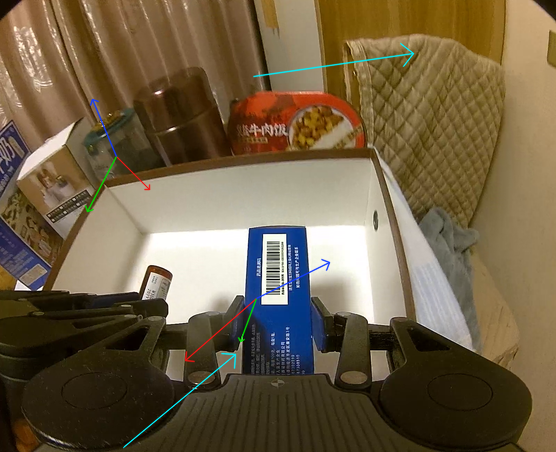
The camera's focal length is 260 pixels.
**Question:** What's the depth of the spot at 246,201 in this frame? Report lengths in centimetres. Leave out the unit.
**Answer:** 29.7

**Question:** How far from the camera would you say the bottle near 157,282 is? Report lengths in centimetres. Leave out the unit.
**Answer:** 18.9

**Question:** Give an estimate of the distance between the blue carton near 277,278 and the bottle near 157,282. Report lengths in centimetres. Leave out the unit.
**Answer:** 11.1

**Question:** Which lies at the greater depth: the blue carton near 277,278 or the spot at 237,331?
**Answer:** blue carton near 277,278

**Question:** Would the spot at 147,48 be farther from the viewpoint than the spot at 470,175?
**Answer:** Yes

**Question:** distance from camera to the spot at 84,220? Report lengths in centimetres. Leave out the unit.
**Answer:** 25.7

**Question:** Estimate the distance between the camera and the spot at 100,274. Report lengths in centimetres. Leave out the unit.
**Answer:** 28.2

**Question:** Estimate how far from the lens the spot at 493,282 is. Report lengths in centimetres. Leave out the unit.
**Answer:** 52.7

